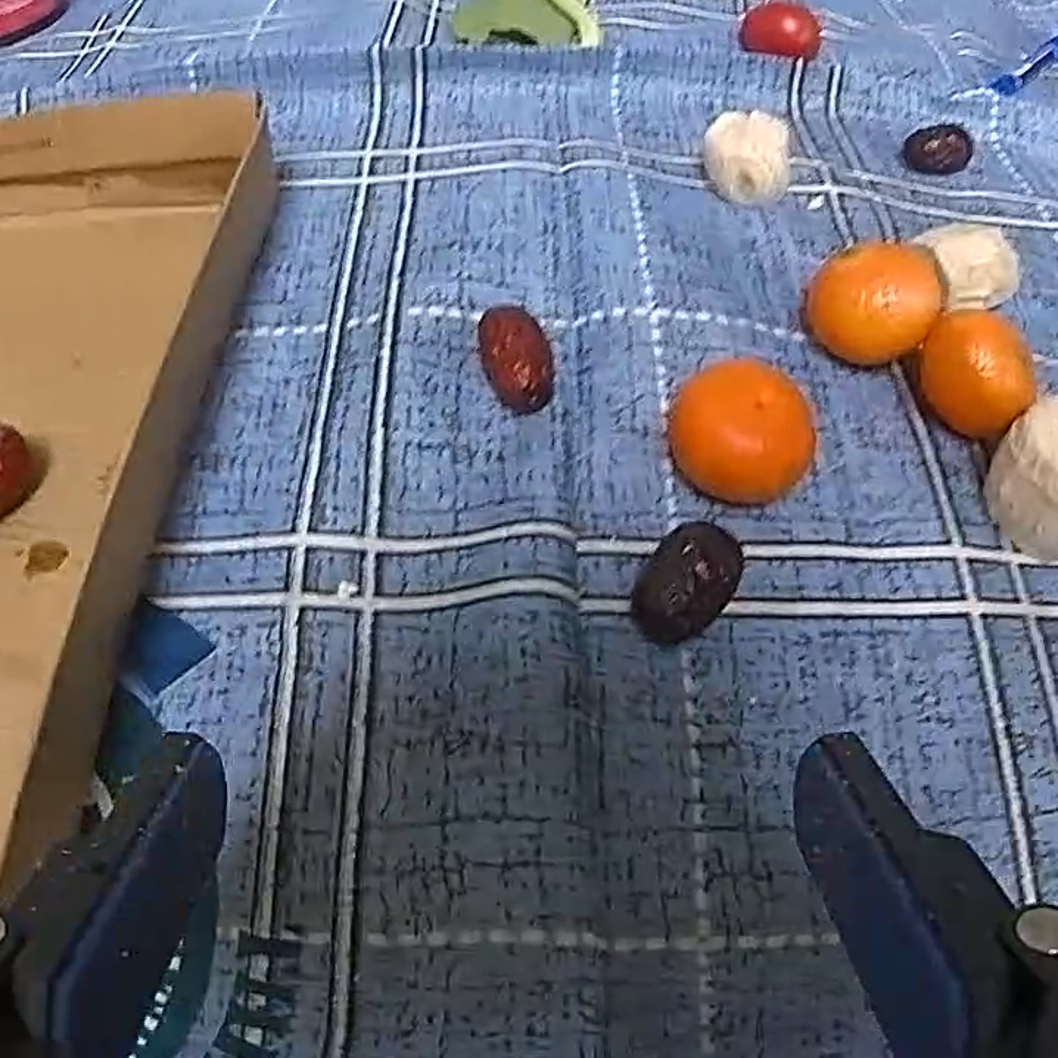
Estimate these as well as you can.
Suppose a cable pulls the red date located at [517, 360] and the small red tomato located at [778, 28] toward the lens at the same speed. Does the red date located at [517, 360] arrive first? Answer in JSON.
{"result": "yes"}
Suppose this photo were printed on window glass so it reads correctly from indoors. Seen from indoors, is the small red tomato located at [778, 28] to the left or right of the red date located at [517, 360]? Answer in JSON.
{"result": "right"}
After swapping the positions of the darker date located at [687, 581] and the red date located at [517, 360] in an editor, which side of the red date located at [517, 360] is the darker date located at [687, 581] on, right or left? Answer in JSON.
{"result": "left"}
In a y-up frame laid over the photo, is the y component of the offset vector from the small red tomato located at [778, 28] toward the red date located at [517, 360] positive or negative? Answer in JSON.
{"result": "negative"}
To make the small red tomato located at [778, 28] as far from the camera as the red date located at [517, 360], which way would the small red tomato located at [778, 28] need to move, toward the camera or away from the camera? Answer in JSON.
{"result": "toward the camera"}
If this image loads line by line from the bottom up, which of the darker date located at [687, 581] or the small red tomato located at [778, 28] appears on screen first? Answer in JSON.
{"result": "the darker date"}
